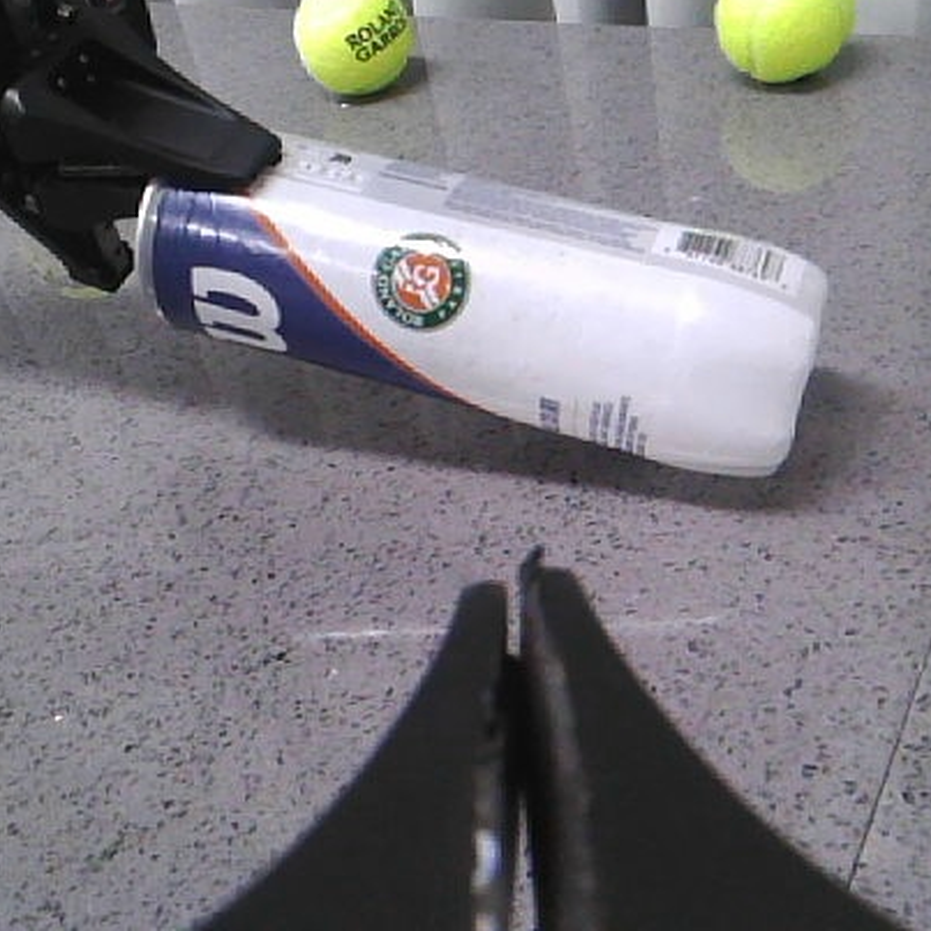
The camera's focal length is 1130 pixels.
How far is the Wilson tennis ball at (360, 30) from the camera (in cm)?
64.3
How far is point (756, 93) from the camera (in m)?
0.580
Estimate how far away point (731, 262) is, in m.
0.325
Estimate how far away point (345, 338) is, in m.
0.342
